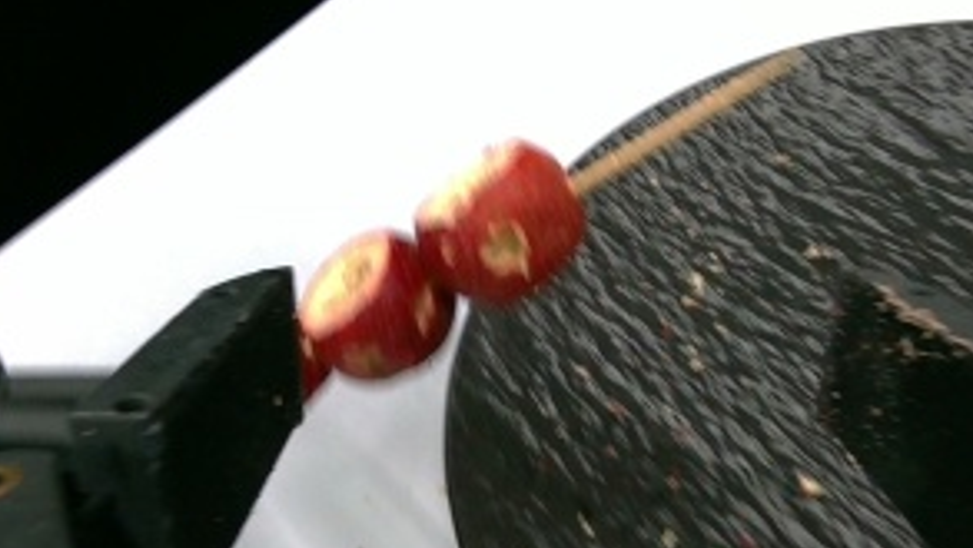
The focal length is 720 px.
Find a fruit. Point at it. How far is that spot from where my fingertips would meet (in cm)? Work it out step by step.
Where the fingertips would meet: pixel (569, 327), depth: about 11.2 cm
Fruit: pixel (503, 224), depth: about 12.7 cm
Ahead = object depth - fingertip depth = 12.7 - 11.2 = 1.5 cm
Right of the fingertips: about -1.1 cm
Down from the fingertips: about -1.7 cm
Distance = sqrt(ahead^2 + right^2 + down^2) = sqrt(1.5^2 + (-1.1)^2 + (-1.7)^2) = 2.5 cm
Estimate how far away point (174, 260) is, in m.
0.335
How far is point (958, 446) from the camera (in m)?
0.076
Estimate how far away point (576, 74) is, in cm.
30.3
